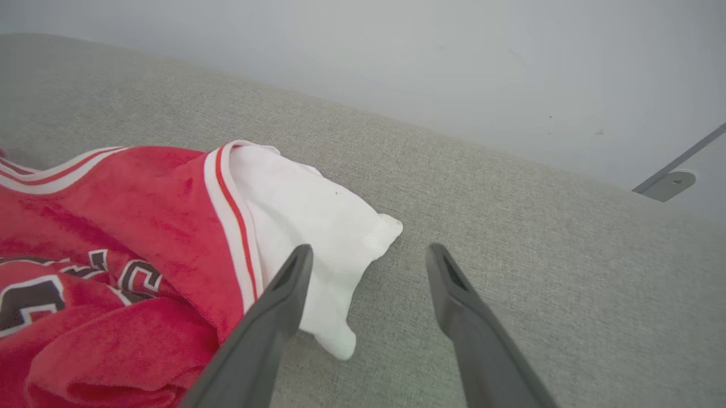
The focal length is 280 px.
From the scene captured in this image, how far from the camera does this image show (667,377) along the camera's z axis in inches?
6.87

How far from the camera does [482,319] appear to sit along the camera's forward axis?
74mm

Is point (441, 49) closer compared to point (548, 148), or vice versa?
point (441, 49)

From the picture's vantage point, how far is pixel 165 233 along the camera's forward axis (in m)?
0.16

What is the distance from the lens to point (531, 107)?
0.36 m

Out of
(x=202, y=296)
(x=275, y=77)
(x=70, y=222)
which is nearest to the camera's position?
(x=202, y=296)

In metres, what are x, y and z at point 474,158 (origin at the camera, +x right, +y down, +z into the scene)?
(0.108, -0.043, 0.269)

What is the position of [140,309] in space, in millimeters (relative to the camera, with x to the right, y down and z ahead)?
(-105, 50, 132)

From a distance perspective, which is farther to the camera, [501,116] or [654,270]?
[501,116]

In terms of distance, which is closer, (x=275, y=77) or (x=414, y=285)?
(x=414, y=285)

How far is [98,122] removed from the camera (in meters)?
0.26

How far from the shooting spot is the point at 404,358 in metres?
0.17

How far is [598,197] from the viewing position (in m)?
0.26

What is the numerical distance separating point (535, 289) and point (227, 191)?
21.6cm

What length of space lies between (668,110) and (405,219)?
0.35 m

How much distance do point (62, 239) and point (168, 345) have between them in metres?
0.12

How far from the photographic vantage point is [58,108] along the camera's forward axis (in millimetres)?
269

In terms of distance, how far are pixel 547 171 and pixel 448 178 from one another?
10.4 centimetres

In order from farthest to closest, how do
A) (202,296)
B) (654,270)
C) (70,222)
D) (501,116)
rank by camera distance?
1. (501,116)
2. (654,270)
3. (70,222)
4. (202,296)

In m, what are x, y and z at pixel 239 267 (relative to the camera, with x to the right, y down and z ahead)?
(-0.065, 0.034, 0.149)

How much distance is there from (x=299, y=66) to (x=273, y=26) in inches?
2.33

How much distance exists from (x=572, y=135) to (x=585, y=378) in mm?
323

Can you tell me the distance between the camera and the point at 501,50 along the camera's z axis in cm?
31.6
